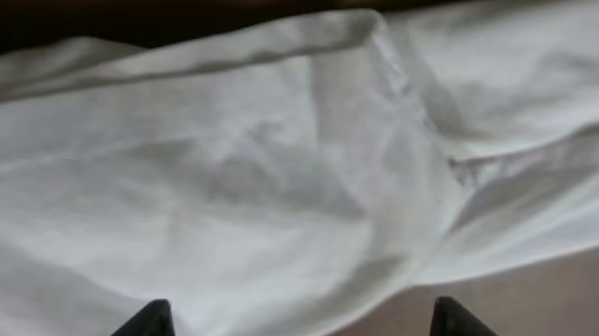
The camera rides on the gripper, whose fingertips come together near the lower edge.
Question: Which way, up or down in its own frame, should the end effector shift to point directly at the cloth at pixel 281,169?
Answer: Down.

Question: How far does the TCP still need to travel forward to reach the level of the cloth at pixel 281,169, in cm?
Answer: 10.9 cm.

